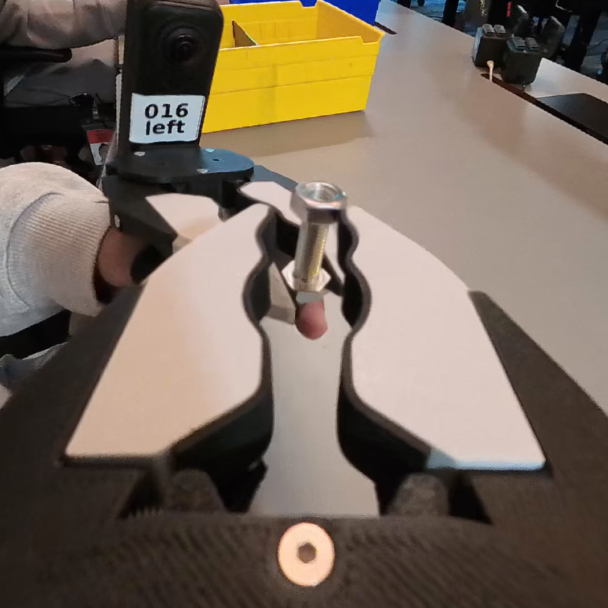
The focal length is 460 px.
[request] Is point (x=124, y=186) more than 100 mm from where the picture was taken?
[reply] yes
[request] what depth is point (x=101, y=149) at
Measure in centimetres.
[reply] Around 103.2 cm.
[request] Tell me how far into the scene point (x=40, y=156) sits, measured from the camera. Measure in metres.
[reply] Looks like 1.213 m.
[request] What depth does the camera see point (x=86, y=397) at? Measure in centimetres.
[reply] Depth: 7.5 cm.
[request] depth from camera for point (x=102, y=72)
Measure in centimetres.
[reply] Somewhere near 96.1 cm.
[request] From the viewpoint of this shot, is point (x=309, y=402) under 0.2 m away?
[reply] no
